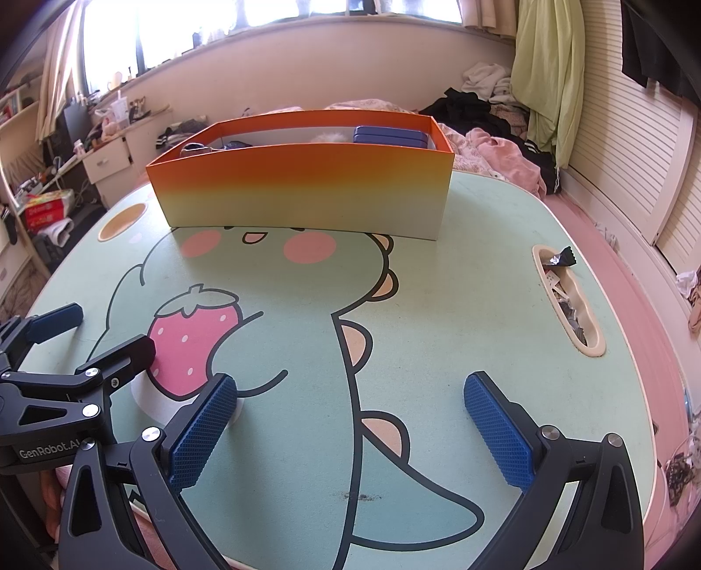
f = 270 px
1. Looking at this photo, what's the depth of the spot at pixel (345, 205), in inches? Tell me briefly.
Roughly 6.8in.
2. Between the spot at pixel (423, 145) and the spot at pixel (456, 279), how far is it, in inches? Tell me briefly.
approx 4.6in
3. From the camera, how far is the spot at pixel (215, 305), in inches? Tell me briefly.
It's 5.8in away.
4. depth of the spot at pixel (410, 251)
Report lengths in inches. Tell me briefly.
Roughly 7.0in.
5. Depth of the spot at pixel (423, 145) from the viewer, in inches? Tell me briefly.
About 7.6in from the camera.
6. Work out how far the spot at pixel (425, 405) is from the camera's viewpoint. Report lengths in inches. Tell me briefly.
4.3in from the camera.
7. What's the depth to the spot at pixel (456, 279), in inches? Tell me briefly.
Approximately 6.3in.
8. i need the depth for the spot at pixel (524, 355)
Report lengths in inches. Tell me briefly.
That's 4.8in.
